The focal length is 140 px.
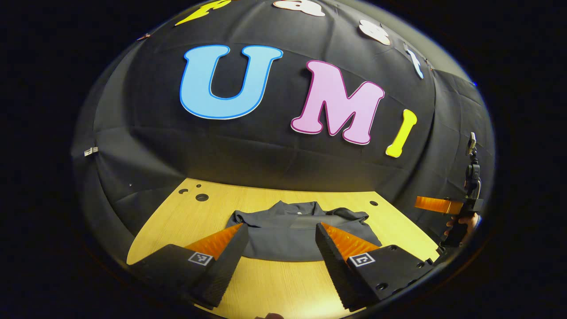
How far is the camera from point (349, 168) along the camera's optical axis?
1.952ft

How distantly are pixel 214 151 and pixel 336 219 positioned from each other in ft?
1.748

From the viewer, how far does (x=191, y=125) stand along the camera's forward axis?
40.1cm

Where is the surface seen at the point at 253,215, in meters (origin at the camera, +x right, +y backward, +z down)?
(-0.103, -0.449, 0.209)

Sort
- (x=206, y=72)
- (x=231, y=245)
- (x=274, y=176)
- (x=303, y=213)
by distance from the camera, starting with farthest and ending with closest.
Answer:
(x=274, y=176) > (x=303, y=213) > (x=206, y=72) > (x=231, y=245)

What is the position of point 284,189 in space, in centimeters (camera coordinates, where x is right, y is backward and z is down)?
(0.6, -65.1, 14.5)

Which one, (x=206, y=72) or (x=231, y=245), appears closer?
(x=231, y=245)

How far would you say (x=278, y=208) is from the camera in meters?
0.506

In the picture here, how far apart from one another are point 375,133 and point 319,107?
291 mm

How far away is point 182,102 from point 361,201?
3.033ft

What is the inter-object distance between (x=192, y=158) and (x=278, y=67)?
1.642 feet

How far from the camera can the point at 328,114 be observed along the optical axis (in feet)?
1.463

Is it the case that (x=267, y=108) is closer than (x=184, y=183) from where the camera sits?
Yes

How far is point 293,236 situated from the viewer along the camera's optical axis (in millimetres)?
376

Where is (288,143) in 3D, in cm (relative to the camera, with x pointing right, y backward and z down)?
(1.8, -49.7, -7.8)

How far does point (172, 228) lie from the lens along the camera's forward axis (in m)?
0.292

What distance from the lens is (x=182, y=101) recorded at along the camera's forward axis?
0.342 meters

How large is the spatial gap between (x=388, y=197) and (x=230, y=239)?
3.397 feet

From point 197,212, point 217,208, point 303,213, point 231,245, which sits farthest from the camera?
point 303,213

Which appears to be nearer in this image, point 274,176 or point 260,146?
point 260,146

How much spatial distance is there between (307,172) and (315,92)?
14.06 inches

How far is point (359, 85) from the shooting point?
0.397 m

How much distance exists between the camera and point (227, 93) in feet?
1.209
